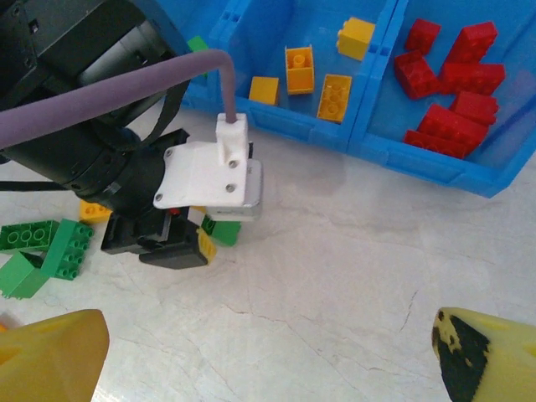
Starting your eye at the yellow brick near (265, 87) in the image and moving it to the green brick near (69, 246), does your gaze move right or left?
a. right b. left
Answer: b.
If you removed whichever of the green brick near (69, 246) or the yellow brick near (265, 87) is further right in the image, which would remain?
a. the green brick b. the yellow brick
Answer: a.
